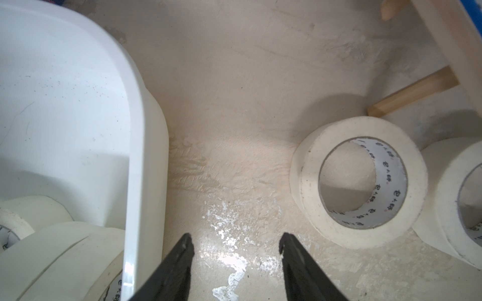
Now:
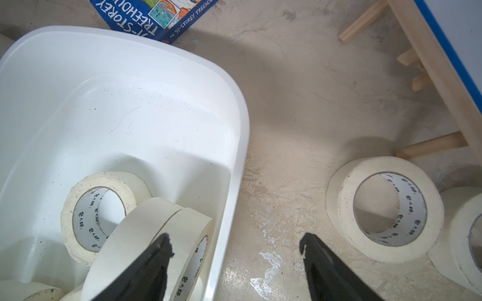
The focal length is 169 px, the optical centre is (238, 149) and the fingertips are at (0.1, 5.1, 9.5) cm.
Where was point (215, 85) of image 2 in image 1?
[98, 51]
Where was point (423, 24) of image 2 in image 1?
out of view
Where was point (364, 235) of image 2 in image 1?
[334, 222]
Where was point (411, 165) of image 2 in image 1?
[386, 124]
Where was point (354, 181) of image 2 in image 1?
[317, 157]
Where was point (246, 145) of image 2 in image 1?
[149, 131]
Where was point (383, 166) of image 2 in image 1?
[352, 131]
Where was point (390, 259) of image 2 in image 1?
[367, 244]
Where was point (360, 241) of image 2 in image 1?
[330, 229]
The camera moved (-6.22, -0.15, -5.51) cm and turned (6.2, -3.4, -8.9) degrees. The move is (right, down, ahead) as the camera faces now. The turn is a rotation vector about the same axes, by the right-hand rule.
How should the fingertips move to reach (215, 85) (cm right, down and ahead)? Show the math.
In image 1: (98, 51)
Lens distortion: small
With the camera's turn undone = (98, 51) rotated by (-6.2, 3.4, 8.9) degrees = (135, 60)
Shift in x = 135 - 215 = -80 px
Pixels from centre = 135 - 238 = -103 px
Depth = (focal length * move right - pixels from centre * move ahead) / shift = (169 * (-6.22) - (-103) * (-5.51)) / (-80) = (-1051.18 - 567.53) / (-80) = -1618.71 / (-80) = 20.2 cm
Right of the camera ≈ -2.8 cm
Down from the camera ≈ -7.0 cm
Offset = (right, down, depth) - fingertips = (-2.8, -7.0, 20.2) - (0.1, 5.1, 9.5) = (-2.9, -12.1, 10.7) cm
Would closing now pinch that exact spot? no
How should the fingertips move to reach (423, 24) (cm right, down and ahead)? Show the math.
In image 1: out of view, so can't triangulate
Depth ≈ 16.6 cm
Right of the camera ≈ 18.2 cm
Down from the camera ≈ -11.4 cm
Offset = (right, down, depth) - fingertips = (18.2, -11.4, 16.6) - (0.1, 5.1, 9.5) = (18.1, -16.5, 7.1) cm
Would closing now pinch that exact spot? no
